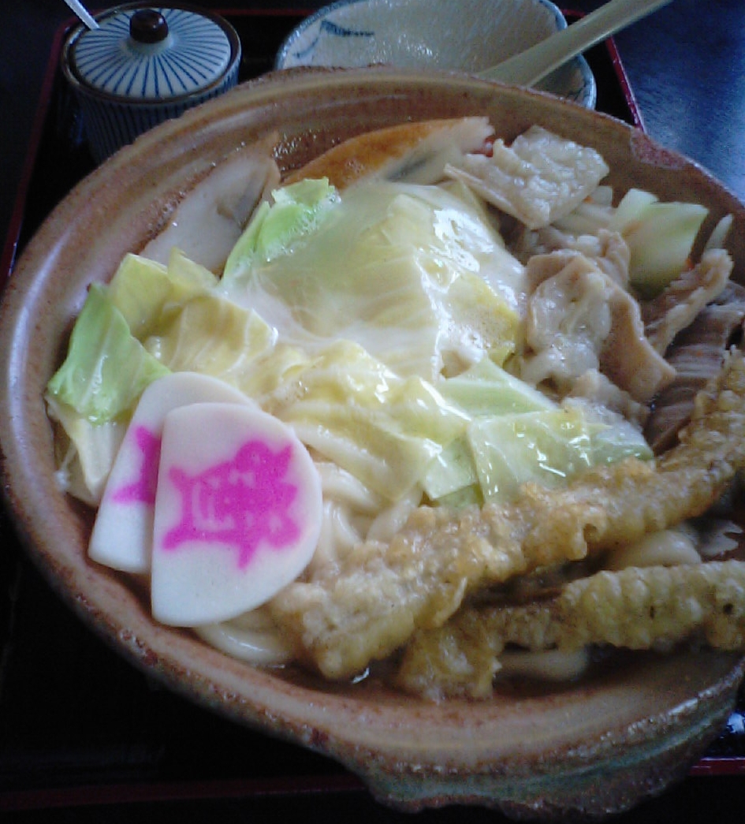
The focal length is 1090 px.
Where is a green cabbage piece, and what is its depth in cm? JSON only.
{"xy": [392, 280], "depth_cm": 28.3}
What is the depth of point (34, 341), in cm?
25.5
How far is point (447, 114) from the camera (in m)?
0.319
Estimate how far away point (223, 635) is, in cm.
23.0
